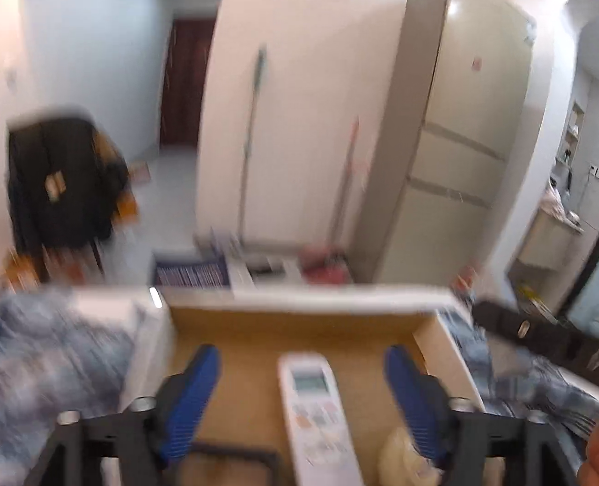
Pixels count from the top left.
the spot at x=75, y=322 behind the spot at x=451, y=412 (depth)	13 cm
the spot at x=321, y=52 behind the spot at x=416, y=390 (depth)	112 cm
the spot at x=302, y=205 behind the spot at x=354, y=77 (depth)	33 cm
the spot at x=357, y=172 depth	153 cm
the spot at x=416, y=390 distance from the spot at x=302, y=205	155 cm
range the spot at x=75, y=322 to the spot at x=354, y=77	152 cm
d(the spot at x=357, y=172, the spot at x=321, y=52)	70 cm
